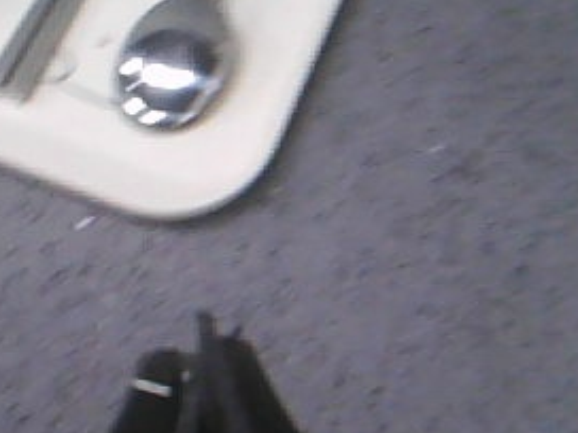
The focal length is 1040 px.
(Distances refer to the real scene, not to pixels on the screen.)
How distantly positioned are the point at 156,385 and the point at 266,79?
0.821 feet

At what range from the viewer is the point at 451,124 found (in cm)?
34.6

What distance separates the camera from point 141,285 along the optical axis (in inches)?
12.38

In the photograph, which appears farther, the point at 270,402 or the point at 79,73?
the point at 79,73

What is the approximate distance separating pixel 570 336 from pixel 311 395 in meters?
0.078

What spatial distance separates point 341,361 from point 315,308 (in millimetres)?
17

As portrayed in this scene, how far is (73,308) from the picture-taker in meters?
0.309

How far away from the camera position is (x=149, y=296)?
313 mm

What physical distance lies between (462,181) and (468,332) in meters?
0.050

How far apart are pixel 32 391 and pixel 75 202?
61 mm

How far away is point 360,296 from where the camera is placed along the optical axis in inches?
12.56

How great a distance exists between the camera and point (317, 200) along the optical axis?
33.1cm

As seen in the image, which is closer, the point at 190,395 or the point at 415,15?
the point at 190,395

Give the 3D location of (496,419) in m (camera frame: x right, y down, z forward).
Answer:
(0.057, 0.056, 0.306)

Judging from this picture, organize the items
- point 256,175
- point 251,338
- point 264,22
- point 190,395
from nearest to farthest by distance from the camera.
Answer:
point 190,395 < point 251,338 < point 256,175 < point 264,22

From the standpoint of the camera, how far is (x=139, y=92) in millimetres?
339

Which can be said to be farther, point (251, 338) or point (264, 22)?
point (264, 22)

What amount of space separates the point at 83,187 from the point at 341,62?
0.322 ft

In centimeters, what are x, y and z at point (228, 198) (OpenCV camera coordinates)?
(-1.8, -0.5, 31.6)

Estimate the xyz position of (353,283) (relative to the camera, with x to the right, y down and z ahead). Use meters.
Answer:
(0.019, 0.020, 0.320)

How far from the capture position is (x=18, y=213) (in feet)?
1.054

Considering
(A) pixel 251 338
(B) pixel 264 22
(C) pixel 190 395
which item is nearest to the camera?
(C) pixel 190 395

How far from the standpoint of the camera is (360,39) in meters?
0.358
